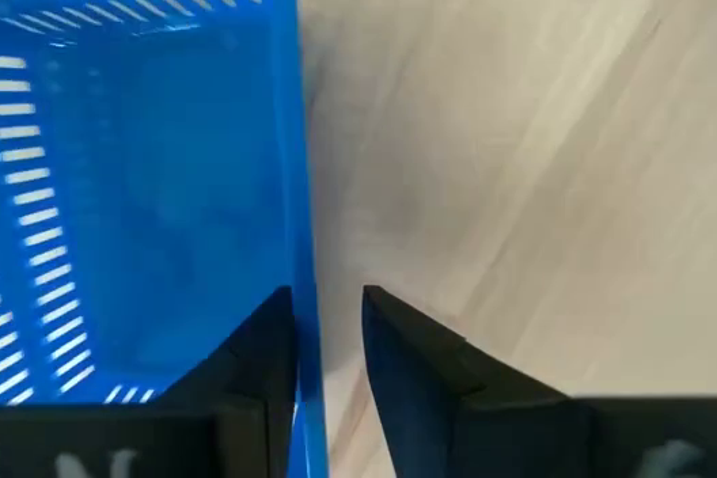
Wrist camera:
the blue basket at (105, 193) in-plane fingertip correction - Left 7.4 centimeters, then up 1.6 centimeters.
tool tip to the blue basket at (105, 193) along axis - 4.6 centimeters.
